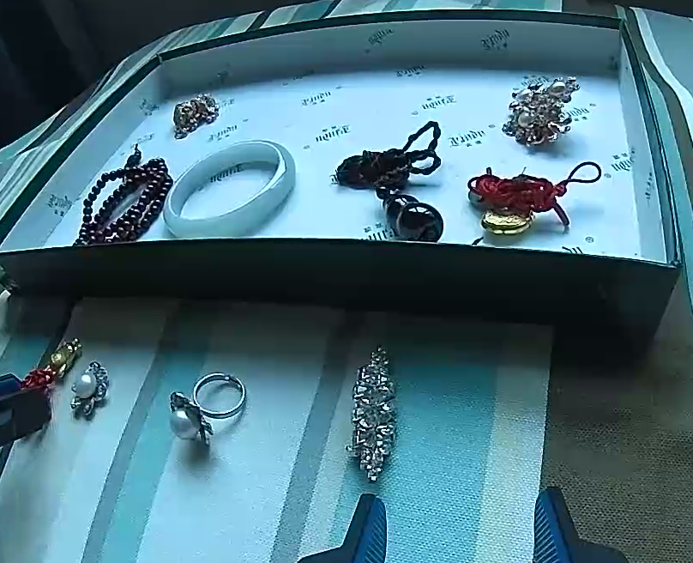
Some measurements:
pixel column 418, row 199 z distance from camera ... 206mm
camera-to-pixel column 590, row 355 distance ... 153mm
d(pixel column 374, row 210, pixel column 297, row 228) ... 34mm
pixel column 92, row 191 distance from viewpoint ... 275mm
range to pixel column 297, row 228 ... 230mm
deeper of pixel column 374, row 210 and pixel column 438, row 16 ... Pixel column 438, row 16
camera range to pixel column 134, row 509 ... 161mm
